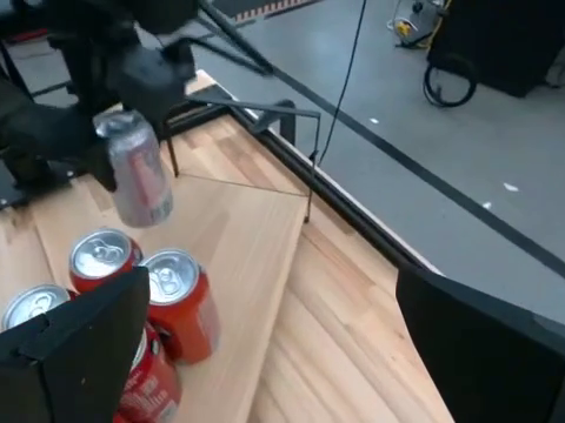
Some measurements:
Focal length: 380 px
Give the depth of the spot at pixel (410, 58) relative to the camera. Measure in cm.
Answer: The camera is 257.0 cm from the spot at pixel (410, 58).
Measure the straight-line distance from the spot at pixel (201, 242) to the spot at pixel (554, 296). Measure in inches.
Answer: Roughly 57.3 in in a straight line.
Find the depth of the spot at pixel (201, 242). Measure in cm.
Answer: Somewhere near 47.8 cm.
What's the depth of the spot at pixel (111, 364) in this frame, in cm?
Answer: The spot at pixel (111, 364) sits about 7.8 cm away.
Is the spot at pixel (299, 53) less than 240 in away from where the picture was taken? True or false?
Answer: true
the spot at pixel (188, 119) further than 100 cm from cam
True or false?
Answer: false
